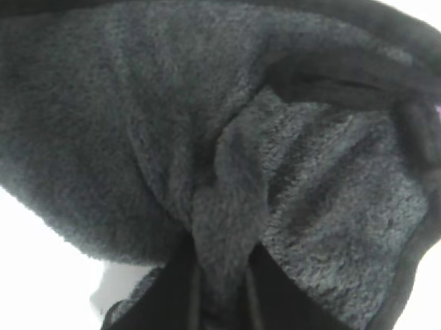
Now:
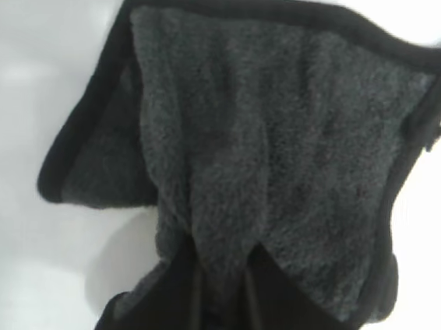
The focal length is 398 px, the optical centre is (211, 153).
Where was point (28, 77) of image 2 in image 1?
out of view
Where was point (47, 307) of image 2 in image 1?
out of view
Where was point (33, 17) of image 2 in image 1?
out of view
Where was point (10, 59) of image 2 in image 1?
out of view
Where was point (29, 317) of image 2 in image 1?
out of view
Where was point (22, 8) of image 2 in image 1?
out of view
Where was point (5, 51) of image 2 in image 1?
out of view
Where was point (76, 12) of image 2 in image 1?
out of view
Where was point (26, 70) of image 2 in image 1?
out of view
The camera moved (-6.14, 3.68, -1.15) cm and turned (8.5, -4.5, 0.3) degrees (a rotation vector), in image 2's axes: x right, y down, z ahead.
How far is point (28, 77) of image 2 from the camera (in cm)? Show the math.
Same point in image 1: out of view, so can't triangulate
Depth ≈ 13.3 cm
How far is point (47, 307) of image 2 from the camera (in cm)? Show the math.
Same point in image 1: out of view, so can't triangulate
Depth ≈ 14.4 cm
